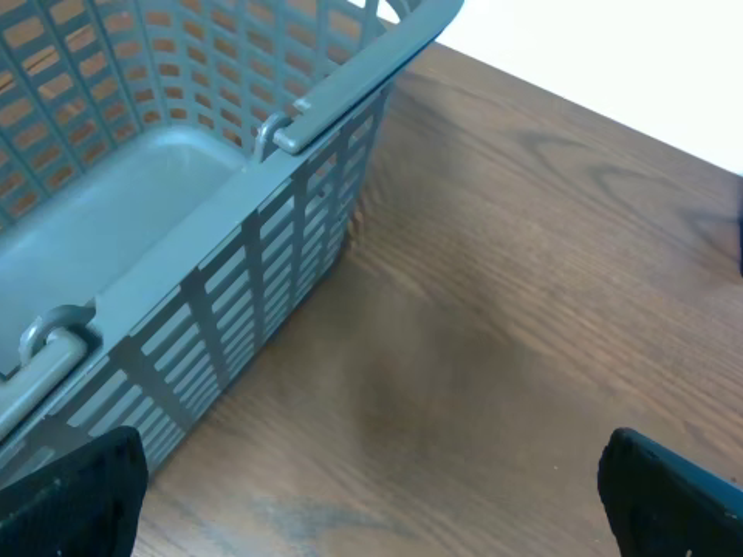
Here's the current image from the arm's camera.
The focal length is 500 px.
<question>Does the large grey slatted basket near (115, 254) lie on the left-hand or right-hand side of the gripper?</question>
<answer>left</answer>
<question>What's the remaining forward stroke to the large grey slatted basket near (115, 254) (meters)?</question>
<answer>0.330m</answer>
